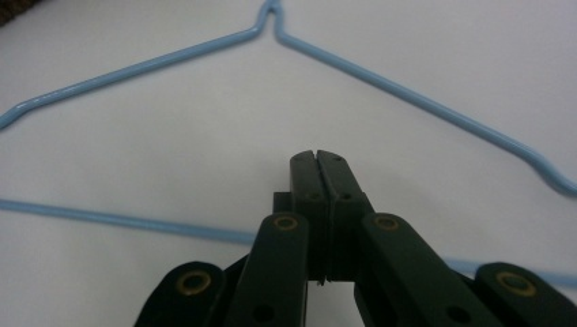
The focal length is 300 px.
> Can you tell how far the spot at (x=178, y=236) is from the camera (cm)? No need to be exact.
13 cm.
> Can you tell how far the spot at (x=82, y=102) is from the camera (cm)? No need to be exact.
15 cm.
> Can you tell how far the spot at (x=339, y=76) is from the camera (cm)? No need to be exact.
14 cm.
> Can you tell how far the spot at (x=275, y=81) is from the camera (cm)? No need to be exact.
14 cm.
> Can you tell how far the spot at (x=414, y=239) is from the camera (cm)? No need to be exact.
7 cm.
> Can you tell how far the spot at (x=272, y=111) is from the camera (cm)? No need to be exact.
14 cm.
